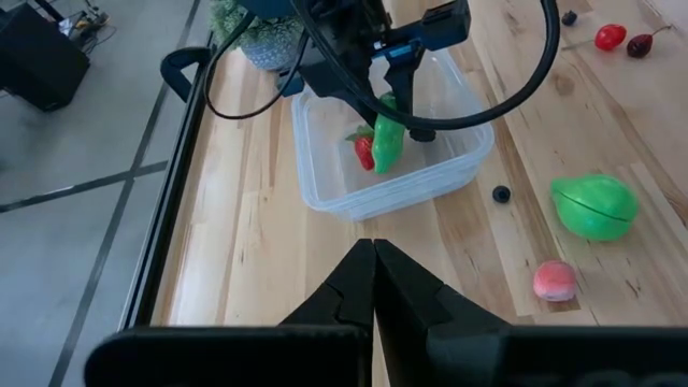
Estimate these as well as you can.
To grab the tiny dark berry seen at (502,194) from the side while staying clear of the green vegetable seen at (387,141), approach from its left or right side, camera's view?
Right
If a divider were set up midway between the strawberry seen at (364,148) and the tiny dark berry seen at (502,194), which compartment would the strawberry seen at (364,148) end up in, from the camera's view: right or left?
Left
